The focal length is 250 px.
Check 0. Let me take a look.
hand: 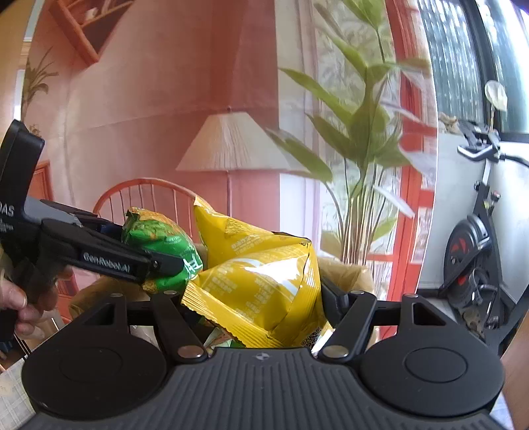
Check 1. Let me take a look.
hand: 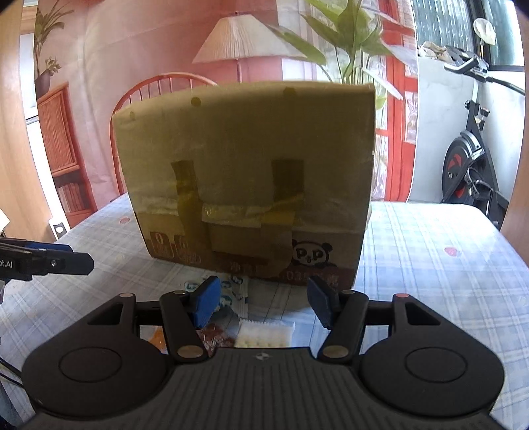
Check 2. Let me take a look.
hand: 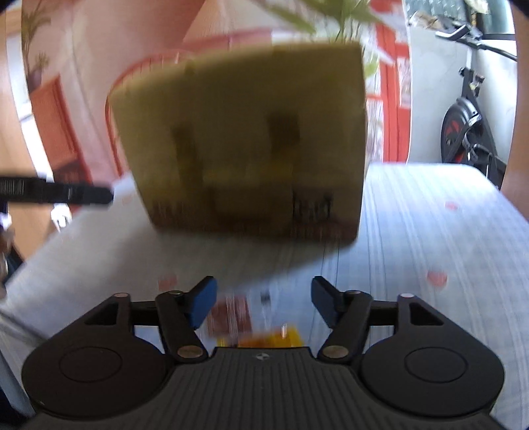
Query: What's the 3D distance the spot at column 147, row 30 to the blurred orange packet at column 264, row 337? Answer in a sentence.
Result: The distance of the spot at column 147, row 30 from the blurred orange packet at column 264, row 337 is about 71.6 centimeters.
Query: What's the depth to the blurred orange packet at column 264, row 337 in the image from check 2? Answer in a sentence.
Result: In camera coordinates, the blurred orange packet at column 264, row 337 in the image from check 2 has a depth of 19.2 centimeters.
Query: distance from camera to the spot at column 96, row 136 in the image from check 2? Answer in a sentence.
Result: In camera coordinates, the spot at column 96, row 136 in the image from check 2 has a depth of 60.9 centimeters.
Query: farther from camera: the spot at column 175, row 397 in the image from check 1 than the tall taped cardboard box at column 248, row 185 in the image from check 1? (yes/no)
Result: no
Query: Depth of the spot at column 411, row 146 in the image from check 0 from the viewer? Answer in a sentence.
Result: The spot at column 411, row 146 in the image from check 0 lies at roughly 46.7 centimeters from the camera.
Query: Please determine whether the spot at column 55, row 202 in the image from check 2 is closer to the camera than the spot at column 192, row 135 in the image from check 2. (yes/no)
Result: yes
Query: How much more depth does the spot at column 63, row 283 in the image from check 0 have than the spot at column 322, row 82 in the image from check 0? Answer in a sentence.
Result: The depth of the spot at column 63, row 283 in the image from check 0 exceeds that of the spot at column 322, row 82 in the image from check 0 by 16.9 centimeters.
